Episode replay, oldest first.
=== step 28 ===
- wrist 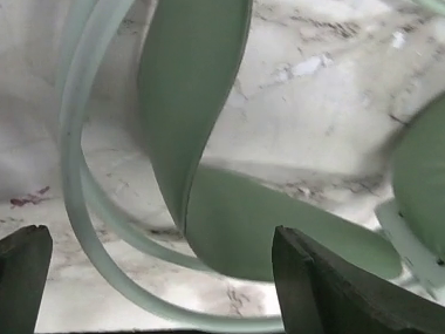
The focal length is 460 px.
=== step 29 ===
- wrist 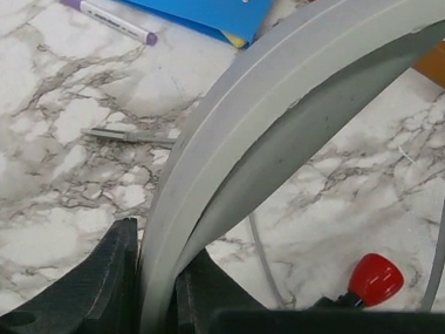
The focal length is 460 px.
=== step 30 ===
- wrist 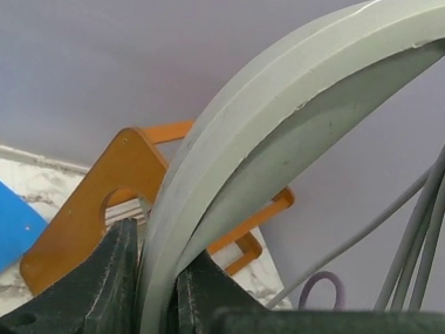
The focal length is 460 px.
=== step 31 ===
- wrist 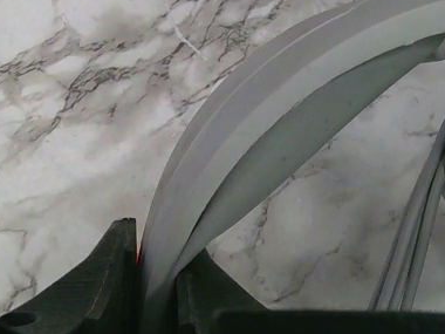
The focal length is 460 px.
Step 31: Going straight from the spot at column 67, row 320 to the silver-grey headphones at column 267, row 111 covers six centimetres.
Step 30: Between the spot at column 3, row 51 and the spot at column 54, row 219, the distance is twenty-five centimetres.
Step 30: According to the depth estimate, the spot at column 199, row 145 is eleven centimetres from the camera.
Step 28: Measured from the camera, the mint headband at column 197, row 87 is eleven centimetres away.
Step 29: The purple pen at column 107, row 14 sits forty-seven centimetres from the camera.
